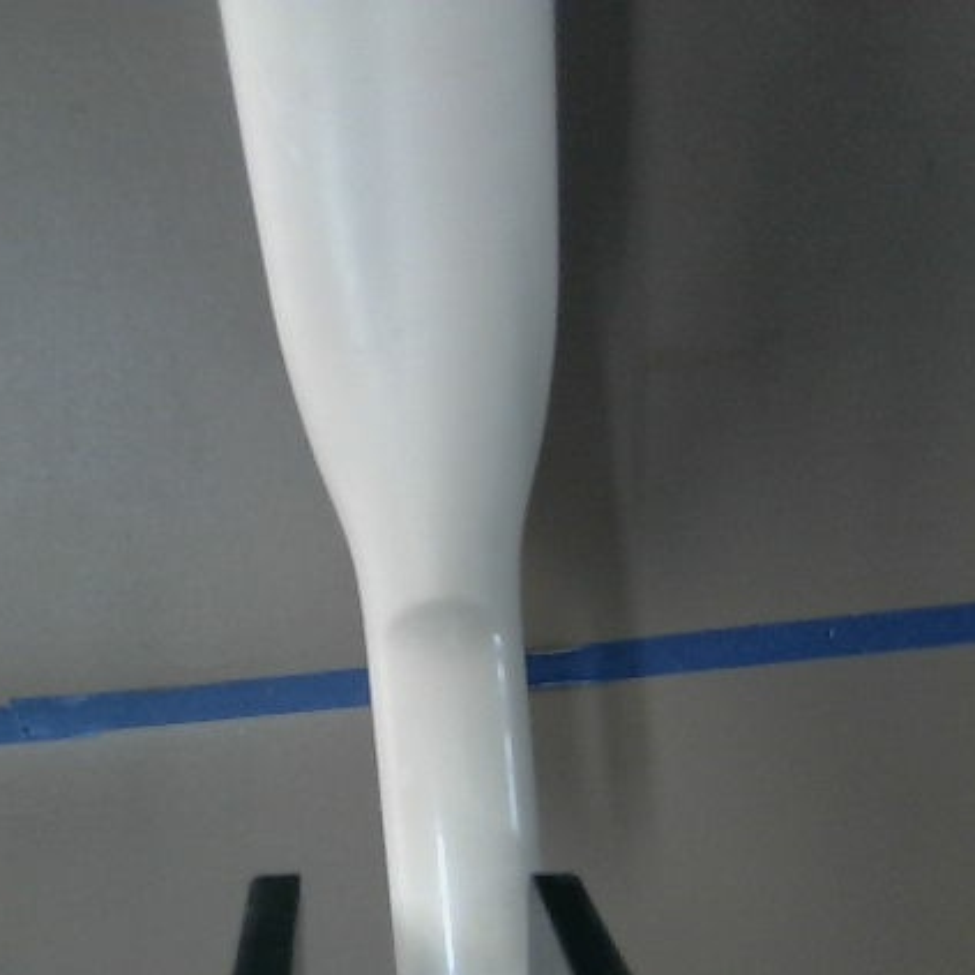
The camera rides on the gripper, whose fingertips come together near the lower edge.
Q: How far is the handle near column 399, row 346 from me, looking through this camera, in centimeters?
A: 13.4
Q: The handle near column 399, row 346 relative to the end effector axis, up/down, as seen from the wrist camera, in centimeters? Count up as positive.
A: 8.7
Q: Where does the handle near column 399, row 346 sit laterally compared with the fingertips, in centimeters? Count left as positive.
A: 0.4
